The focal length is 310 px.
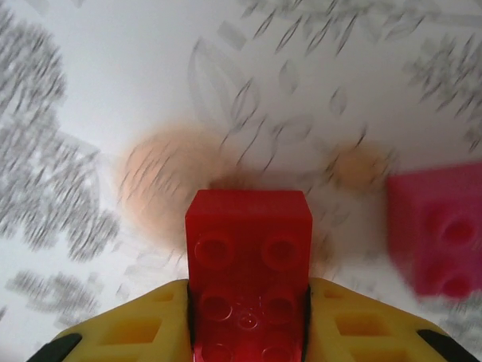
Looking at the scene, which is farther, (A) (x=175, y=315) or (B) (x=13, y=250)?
(B) (x=13, y=250)

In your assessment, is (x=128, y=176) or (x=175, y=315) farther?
(x=128, y=176)

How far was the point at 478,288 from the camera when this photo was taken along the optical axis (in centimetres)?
8.2

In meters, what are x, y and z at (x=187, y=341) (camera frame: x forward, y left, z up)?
(0.075, 0.013, -0.039)

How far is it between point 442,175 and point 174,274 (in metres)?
0.09

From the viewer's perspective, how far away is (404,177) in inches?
3.55

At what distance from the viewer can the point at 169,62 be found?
86 mm

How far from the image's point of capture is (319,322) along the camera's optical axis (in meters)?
0.07

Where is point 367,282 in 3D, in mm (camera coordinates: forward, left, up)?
(107, -44, -35)

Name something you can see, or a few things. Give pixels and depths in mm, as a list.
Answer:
- magenta brick [444, 234]: 78 mm
- red brick [248, 243]: 80 mm

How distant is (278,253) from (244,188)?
0.99 inches

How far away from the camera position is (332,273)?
107mm

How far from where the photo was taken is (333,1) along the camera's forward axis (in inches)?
3.11

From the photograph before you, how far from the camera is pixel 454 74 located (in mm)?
83

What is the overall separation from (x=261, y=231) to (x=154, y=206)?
0.131ft

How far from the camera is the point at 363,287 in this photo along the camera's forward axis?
108 mm
